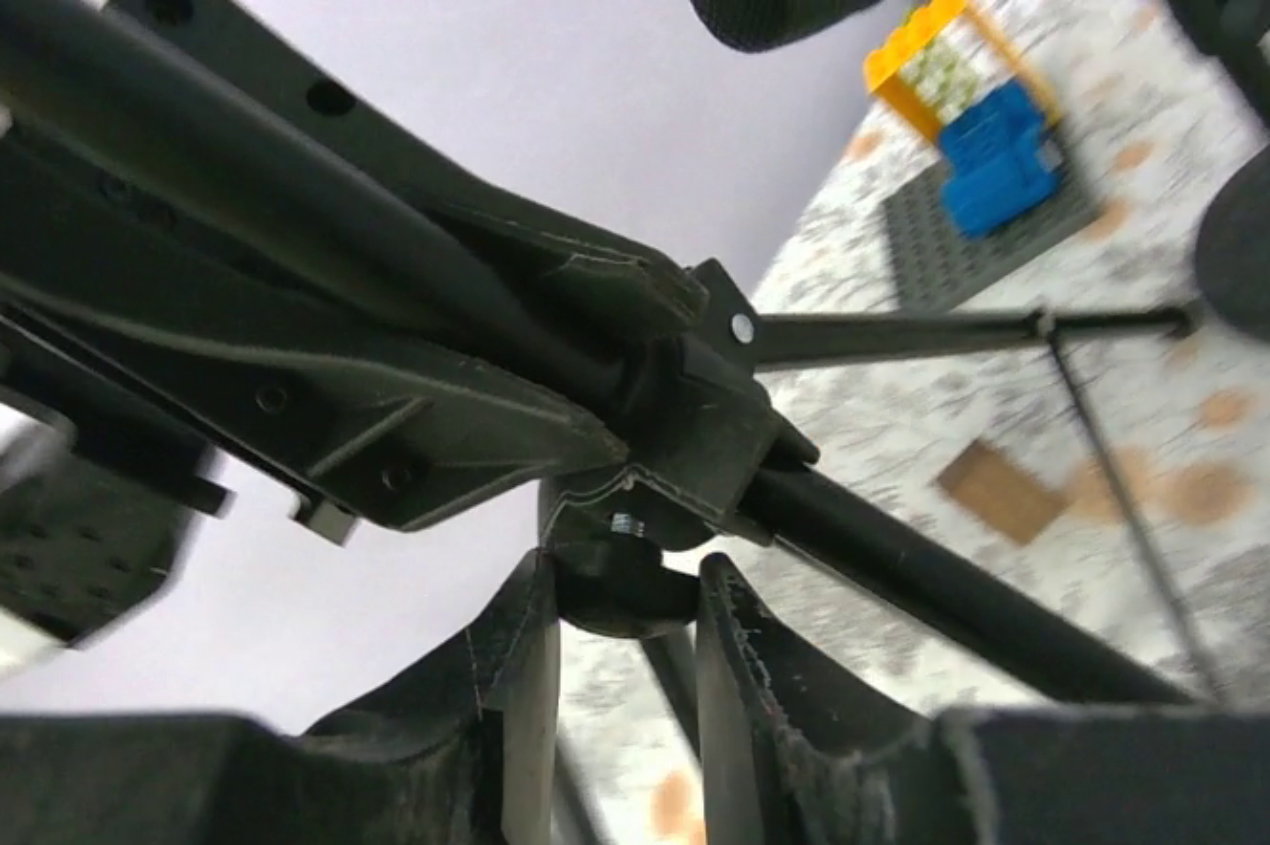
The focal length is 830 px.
Tell me if the small wooden block is wider than 0.014 metres. -> yes
If I'm looking through this camera, how far away is the small wooden block? -> roughly 0.368 metres
